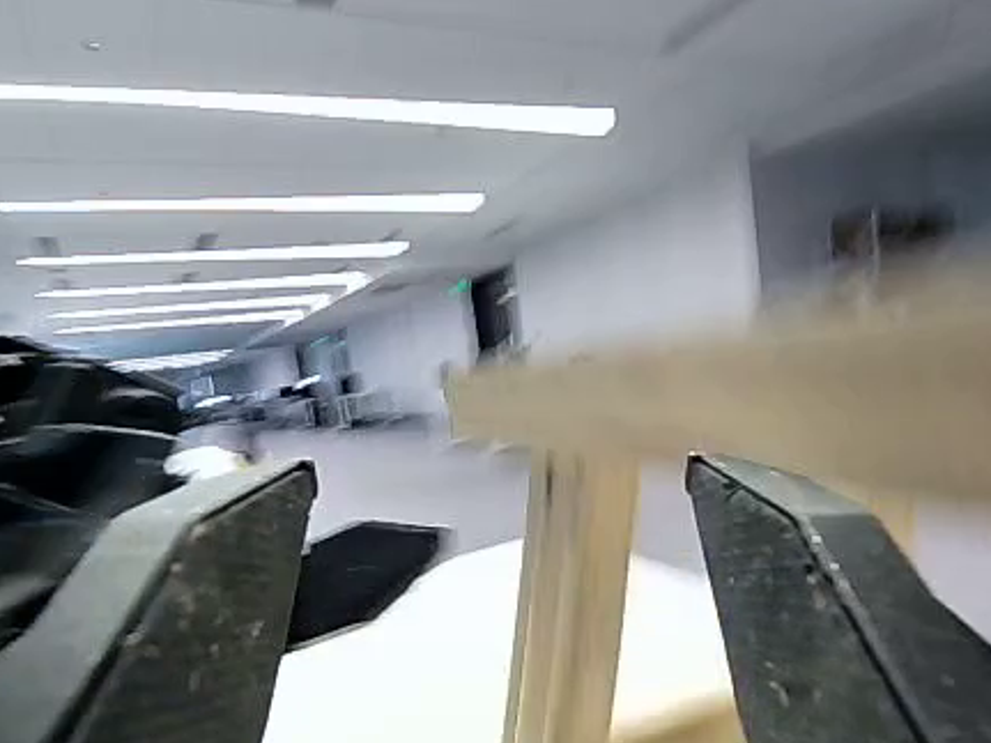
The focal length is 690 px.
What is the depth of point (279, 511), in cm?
8.7
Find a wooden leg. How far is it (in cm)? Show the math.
Location: (582, 500)
Endpoints: (509, 702), (609, 713)
Size in the image = √((609 - 509)² + (713 - 702)²) = 101 px
Actual size ≈ 2.7 cm
Distance = focal length · actual size / size in the image = 690 · 2.7 / 101 = 18.4 cm
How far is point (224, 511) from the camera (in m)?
0.075
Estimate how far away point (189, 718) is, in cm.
6.6
